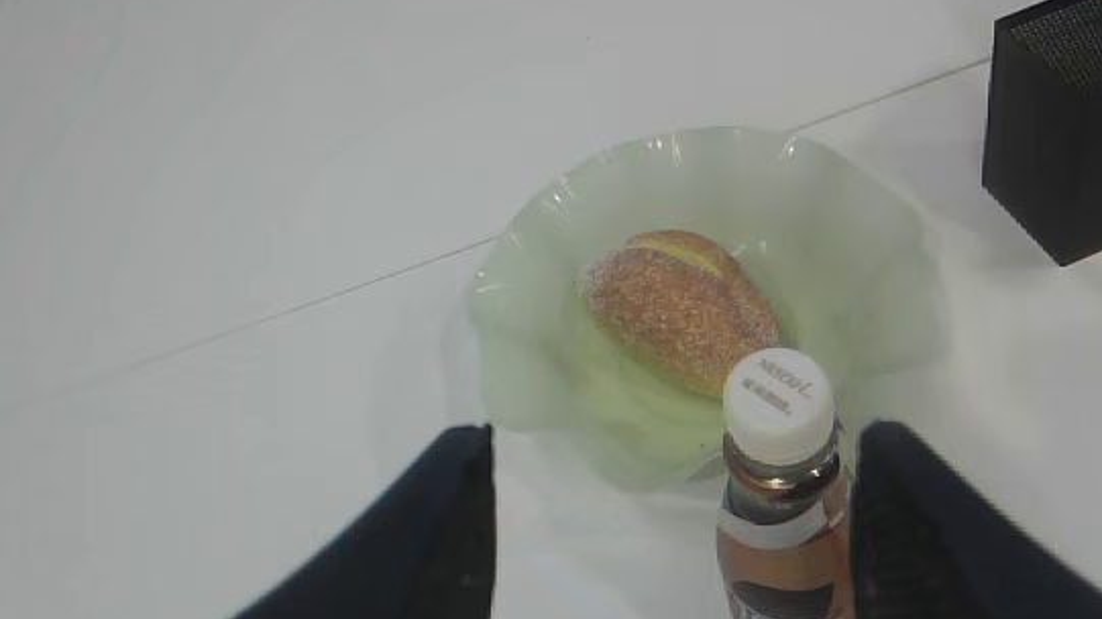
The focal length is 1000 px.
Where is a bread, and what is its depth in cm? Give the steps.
Pixel: (673, 294)
Opposite edges: (632, 352), (734, 261)
Apparent size = √((734 − 632)² + (352 − 261)²) = 137 px
Real size ≈ 6.4 cm
Depth = focal length × real size ÷ apparent size = 1000 × 6.4 ÷ 137 = 46.7 cm
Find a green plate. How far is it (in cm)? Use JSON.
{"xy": [825, 239], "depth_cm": 50.8}
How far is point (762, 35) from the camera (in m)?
0.679
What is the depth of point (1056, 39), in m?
0.461
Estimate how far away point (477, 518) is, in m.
0.108
